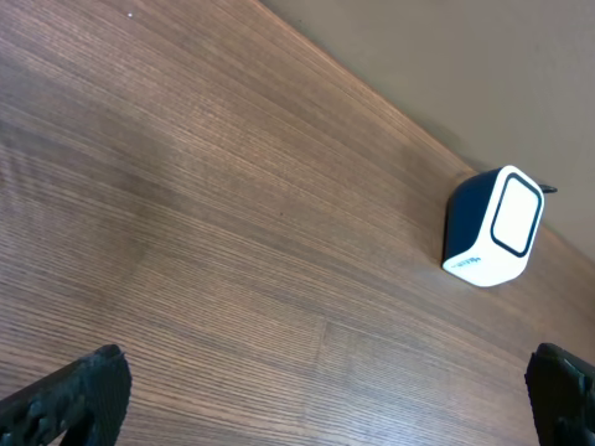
Between point <590, 274> and point <311, 245>, the greater distance from the camera belongs to point <590, 274>.
Along the camera's viewing axis, point <544, 239> is 60.2 centimetres out.
In camera coordinates, point <544, 356> has a depth of 8.5 centimetres.
